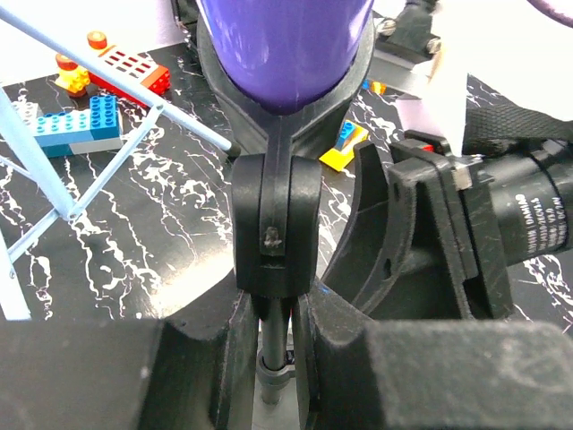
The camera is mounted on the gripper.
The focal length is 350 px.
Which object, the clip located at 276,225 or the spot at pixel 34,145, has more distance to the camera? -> spot at pixel 34,145
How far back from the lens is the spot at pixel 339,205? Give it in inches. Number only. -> 17.8
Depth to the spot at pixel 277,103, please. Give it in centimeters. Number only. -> 8.1
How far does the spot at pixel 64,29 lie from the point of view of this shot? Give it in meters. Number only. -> 0.525
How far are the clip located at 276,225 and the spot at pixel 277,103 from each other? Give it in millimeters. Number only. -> 28
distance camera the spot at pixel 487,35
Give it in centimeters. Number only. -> 63.1
